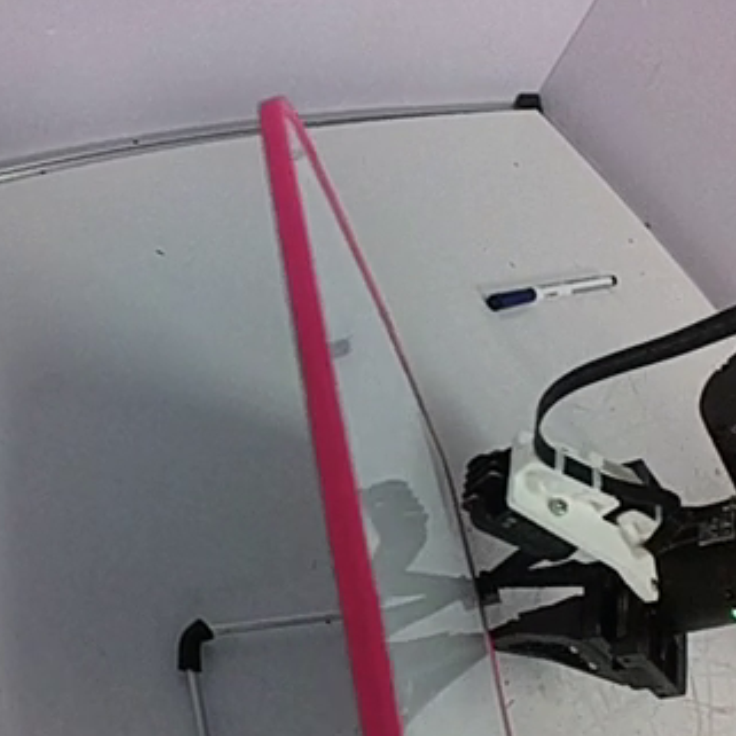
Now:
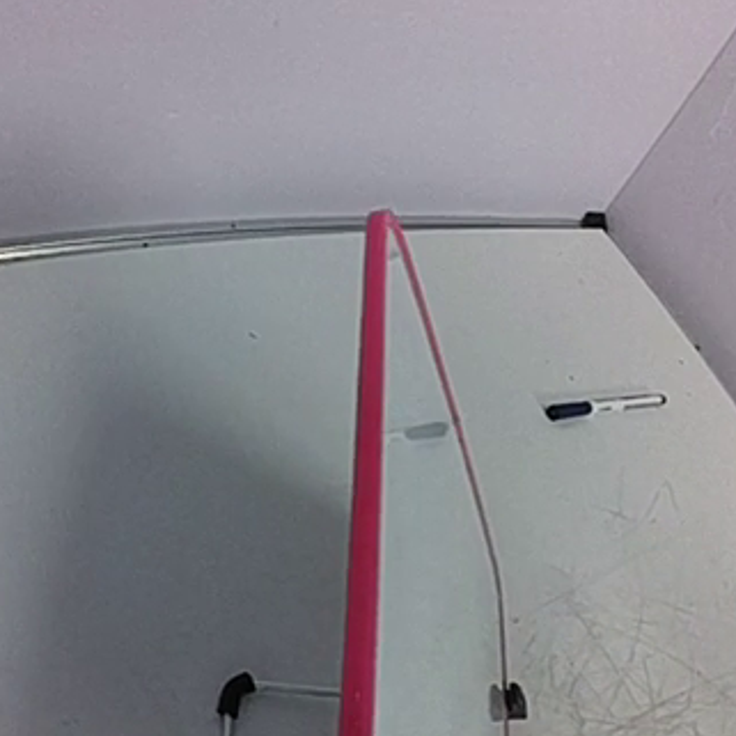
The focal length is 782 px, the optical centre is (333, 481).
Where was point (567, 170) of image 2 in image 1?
[492, 52]
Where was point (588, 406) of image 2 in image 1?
[532, 293]
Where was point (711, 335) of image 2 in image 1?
[661, 212]
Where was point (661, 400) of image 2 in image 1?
[611, 281]
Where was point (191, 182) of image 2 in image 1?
[84, 101]
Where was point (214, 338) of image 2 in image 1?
[118, 260]
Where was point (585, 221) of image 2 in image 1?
[518, 103]
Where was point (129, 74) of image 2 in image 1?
out of view
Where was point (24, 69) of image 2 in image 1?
out of view
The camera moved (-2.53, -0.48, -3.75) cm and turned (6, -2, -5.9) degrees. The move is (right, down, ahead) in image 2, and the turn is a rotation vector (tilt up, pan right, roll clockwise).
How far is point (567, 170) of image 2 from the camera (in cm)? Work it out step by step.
Match in image 1: (492, 52)
Lens distortion: too large to triangulate
Depth by eye ≈ 74.0 cm
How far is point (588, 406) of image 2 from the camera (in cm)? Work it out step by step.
Match in image 1: (532, 293)
Lens distortion: too large to triangulate
Depth by eye ≈ 60.7 cm
